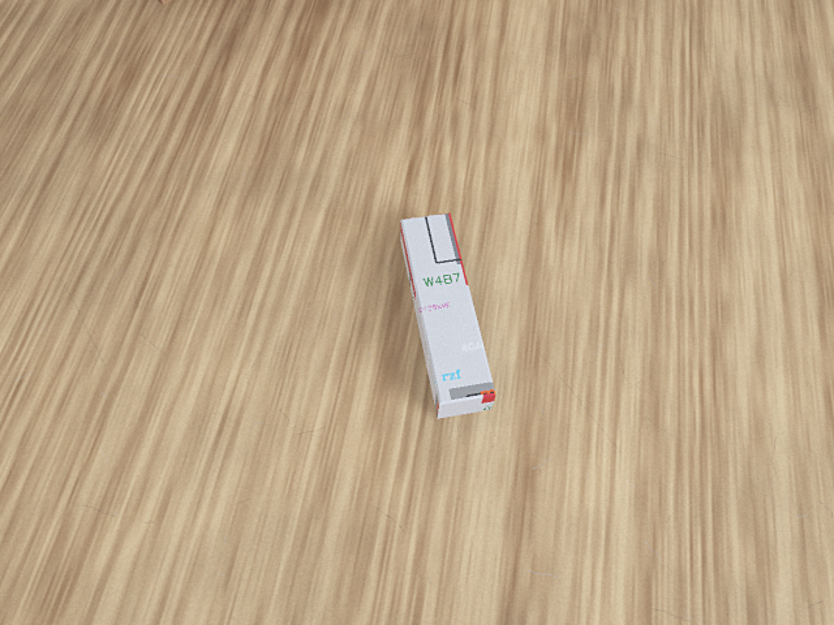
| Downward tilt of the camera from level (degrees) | 62 |
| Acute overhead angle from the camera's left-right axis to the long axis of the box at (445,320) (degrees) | 80 |
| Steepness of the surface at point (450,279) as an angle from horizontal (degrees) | 0 |
